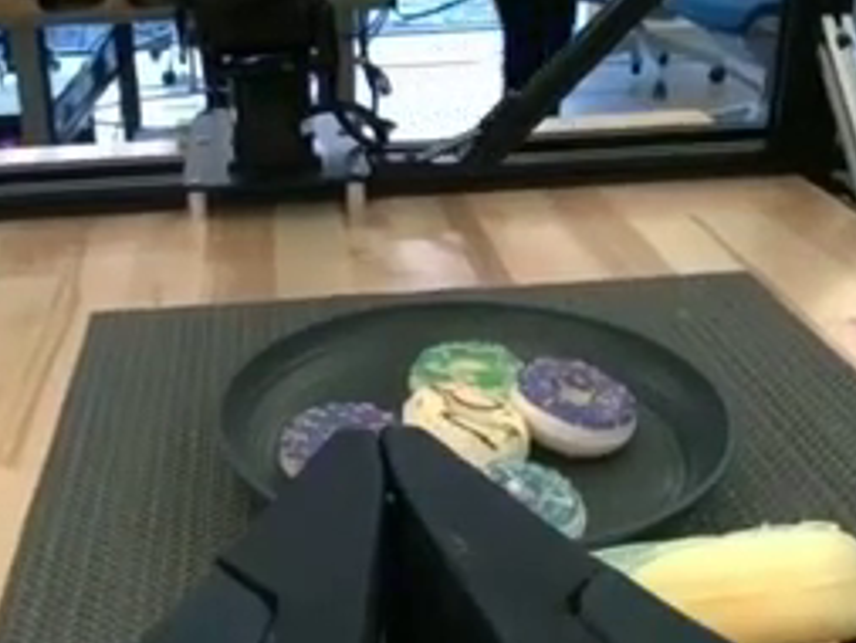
Does the purple-iced donut at (573, 401) have a width larger than 100 mm? Reply YES or NO.
=> NO
